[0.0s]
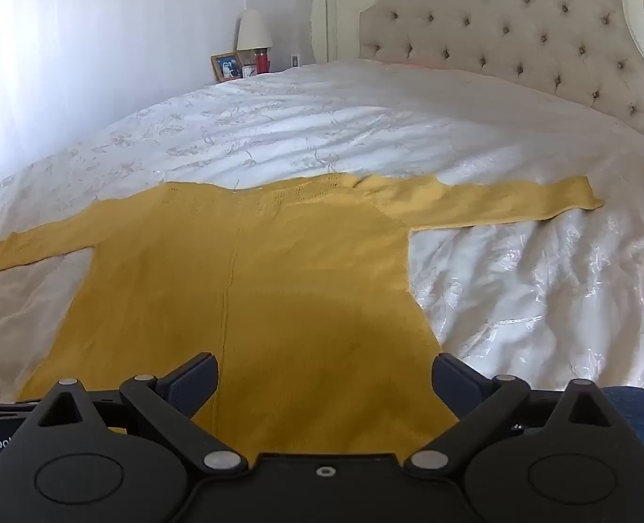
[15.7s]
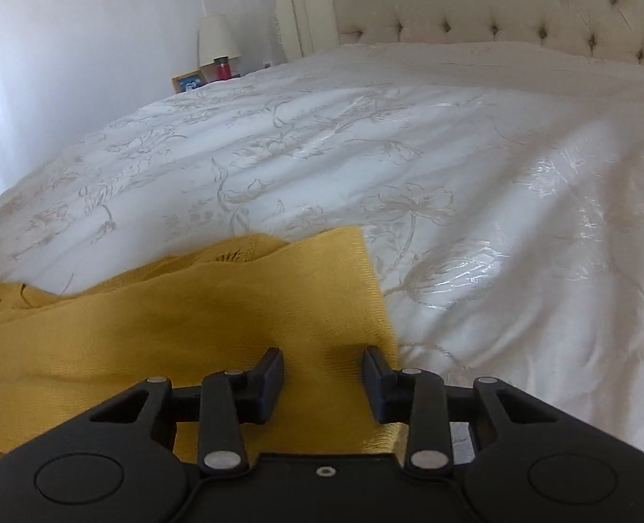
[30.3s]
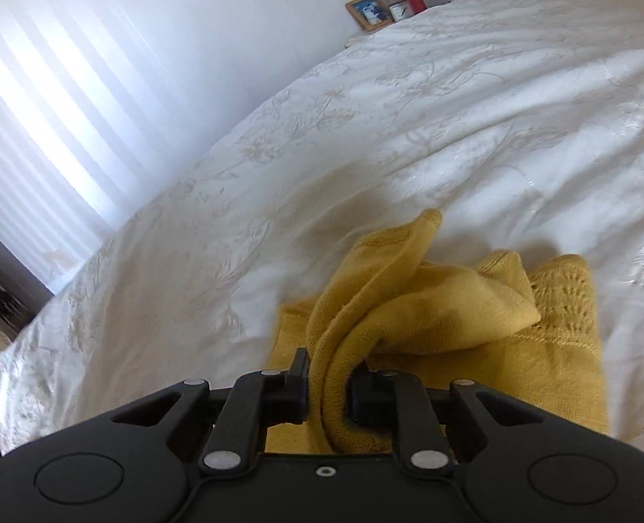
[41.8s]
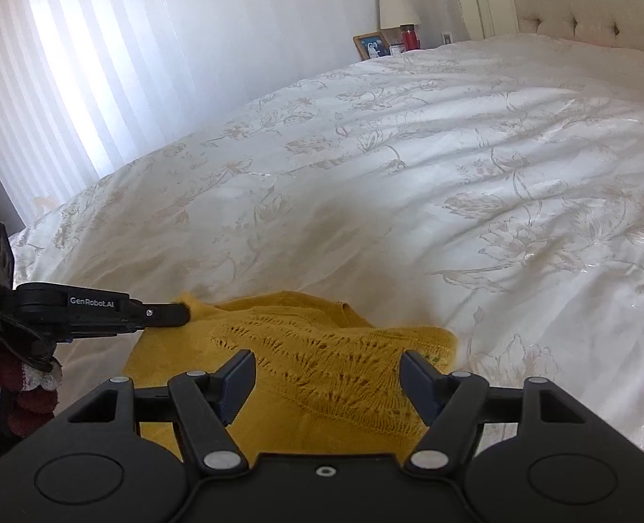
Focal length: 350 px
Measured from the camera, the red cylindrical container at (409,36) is 123.5 cm away.
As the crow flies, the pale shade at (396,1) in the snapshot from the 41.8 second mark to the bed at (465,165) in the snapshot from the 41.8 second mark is 151.4 cm.
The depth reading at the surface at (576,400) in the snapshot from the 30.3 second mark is 11.8 cm.
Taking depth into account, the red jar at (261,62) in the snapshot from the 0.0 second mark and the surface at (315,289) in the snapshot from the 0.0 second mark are 153.9 cm apart.
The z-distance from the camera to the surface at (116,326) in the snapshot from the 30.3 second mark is 43.3 cm.
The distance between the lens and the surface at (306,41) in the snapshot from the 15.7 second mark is 122.8 cm.
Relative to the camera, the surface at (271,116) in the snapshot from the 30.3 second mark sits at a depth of 61.7 cm.
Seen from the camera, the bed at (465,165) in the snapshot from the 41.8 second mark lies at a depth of 37.8 cm.
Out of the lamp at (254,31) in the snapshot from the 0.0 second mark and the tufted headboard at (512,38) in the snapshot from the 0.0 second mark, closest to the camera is the tufted headboard.
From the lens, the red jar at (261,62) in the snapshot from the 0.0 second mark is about 149.4 cm away.
